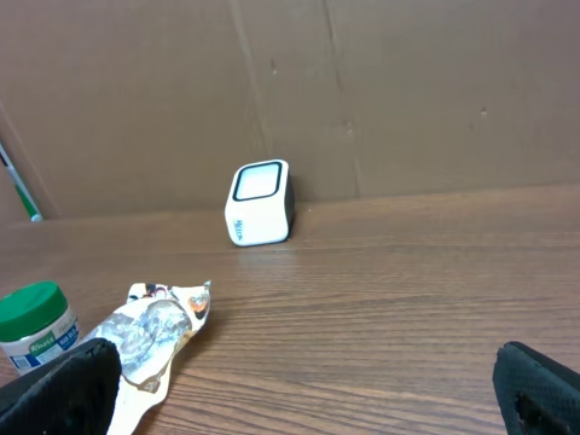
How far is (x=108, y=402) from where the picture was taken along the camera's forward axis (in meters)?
0.09

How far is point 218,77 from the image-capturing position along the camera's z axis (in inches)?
25.74

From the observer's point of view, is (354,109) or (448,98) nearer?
(448,98)

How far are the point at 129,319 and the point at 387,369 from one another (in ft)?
0.88

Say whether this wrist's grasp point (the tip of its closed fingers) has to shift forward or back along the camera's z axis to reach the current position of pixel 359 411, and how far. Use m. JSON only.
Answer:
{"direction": "forward", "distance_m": 0.197}

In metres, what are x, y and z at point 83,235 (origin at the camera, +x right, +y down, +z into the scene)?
(-0.414, 0.035, 0.808)

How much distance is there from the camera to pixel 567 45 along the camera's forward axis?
1.511 feet

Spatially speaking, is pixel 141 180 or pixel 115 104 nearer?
pixel 115 104

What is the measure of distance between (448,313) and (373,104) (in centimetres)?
34.0

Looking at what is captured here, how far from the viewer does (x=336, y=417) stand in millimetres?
293

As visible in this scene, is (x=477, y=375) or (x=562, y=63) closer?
(x=477, y=375)

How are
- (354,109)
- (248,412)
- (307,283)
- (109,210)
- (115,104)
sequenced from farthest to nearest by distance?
(109,210)
(115,104)
(354,109)
(307,283)
(248,412)

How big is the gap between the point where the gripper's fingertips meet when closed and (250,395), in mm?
267

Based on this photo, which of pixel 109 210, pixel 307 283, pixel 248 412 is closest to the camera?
pixel 248 412

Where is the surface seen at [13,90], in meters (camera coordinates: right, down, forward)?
(-0.584, -0.270, 0.852)

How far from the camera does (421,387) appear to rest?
0.30 m

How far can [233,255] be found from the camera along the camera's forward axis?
0.57 m

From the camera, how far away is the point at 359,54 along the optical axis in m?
0.55

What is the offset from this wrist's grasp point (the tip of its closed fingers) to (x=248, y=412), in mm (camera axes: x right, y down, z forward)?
(-38, 123, 223)

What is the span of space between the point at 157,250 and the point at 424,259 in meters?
0.42

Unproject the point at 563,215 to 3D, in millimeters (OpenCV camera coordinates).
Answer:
(337, -2, 462)

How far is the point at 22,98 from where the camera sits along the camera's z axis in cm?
85.3

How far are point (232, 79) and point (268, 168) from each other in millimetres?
163

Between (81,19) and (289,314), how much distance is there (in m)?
0.65

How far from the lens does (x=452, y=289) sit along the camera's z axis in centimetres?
39.1

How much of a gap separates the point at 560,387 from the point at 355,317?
1.073 feet

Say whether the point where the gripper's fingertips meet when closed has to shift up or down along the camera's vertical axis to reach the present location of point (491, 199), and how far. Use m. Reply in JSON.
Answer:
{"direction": "up", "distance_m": 0.059}
